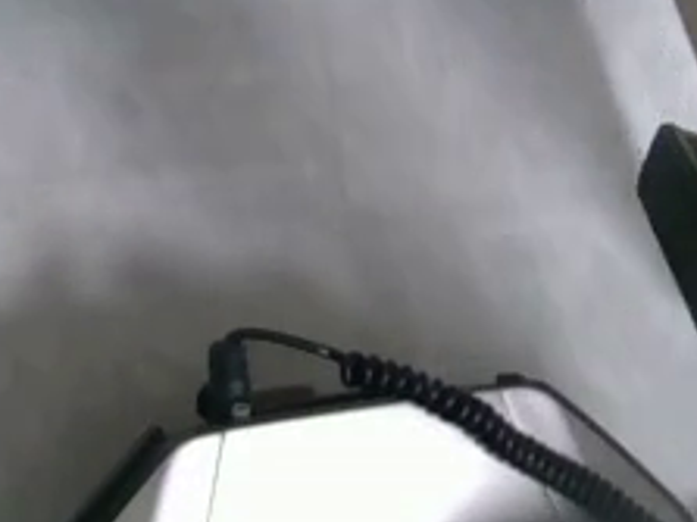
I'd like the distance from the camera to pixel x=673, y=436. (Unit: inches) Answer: 37.8in
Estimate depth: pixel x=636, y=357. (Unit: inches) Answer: 37.5in
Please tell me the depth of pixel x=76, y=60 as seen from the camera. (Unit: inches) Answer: 30.6in
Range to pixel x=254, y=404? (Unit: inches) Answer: 23.5in
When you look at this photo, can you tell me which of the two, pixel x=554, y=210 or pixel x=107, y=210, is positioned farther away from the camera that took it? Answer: Pixel x=554, y=210
